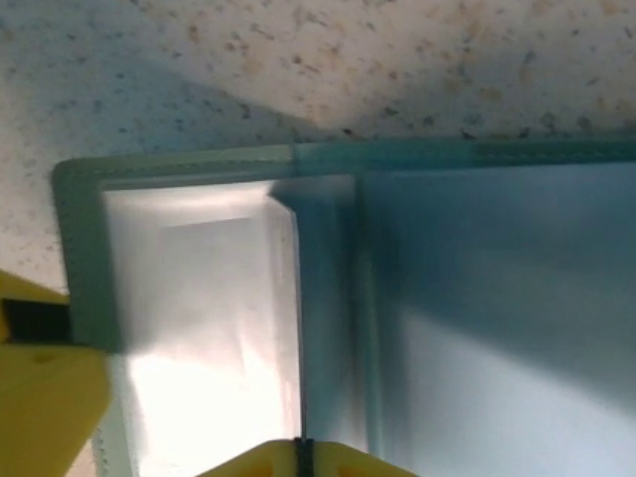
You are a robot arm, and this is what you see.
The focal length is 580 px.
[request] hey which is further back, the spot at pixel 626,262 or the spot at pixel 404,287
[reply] The spot at pixel 404,287
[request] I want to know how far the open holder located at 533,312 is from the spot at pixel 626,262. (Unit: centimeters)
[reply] Approximately 1.8 cm
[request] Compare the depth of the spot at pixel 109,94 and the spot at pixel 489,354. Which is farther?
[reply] The spot at pixel 109,94
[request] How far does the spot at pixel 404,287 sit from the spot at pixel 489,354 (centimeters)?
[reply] Approximately 2.1 cm
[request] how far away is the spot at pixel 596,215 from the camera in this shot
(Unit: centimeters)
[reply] Approximately 10.0 cm
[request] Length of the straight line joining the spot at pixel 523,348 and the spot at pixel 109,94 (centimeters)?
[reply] Approximately 13.5 cm
